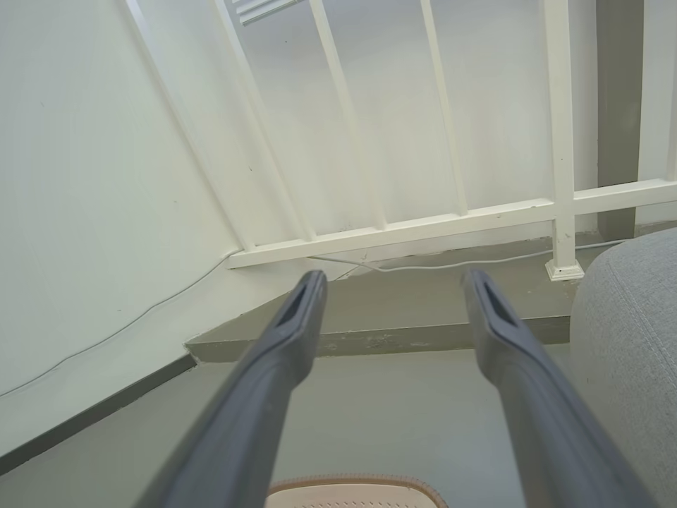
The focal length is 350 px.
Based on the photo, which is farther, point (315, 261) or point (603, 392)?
point (315, 261)

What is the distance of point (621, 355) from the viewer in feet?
0.941

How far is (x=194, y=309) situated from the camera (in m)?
1.006

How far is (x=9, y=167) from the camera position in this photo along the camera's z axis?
0.756 m

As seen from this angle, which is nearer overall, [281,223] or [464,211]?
[464,211]

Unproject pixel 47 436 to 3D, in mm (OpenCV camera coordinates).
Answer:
(-737, 464, 935)

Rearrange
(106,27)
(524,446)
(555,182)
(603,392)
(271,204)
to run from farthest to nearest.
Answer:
(271,204)
(106,27)
(555,182)
(603,392)
(524,446)

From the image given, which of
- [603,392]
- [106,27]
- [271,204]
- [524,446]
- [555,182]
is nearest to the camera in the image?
[524,446]

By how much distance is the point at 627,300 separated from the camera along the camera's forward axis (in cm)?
30.5

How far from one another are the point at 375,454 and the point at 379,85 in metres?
0.825

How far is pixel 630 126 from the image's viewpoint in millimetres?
679

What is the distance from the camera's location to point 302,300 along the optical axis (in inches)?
3.81

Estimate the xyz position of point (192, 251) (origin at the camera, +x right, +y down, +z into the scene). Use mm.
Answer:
(-379, -6, 958)

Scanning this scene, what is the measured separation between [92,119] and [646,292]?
1018 mm

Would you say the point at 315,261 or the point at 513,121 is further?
the point at 315,261

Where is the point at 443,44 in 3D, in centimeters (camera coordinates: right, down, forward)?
(24.2, -48.1, 75.8)

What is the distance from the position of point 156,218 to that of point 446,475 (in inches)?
33.17

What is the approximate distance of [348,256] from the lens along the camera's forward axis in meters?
1.065

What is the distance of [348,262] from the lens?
105.9cm

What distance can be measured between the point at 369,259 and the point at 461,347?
1.431 feet

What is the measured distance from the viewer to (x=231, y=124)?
0.907 m

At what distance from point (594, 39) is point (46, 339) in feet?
4.730

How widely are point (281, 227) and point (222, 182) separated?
20.4cm
